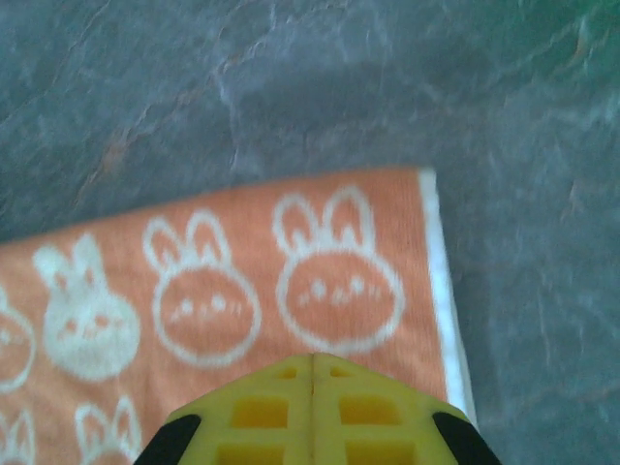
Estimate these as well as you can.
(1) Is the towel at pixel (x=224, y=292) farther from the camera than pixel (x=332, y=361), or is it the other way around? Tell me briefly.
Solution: The towel at pixel (x=224, y=292) is deeper.
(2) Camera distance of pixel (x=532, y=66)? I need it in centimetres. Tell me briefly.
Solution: It's roughly 13.5 cm from the lens.
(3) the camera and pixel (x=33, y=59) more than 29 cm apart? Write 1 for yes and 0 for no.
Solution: 0
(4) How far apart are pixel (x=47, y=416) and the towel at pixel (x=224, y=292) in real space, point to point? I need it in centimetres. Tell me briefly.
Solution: Looks like 11.3 cm.
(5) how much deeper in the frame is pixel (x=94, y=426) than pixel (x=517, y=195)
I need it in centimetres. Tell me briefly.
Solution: Around 3.6 cm, I think.
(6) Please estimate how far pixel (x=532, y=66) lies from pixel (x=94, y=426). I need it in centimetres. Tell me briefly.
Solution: Estimated: 23.8 cm.
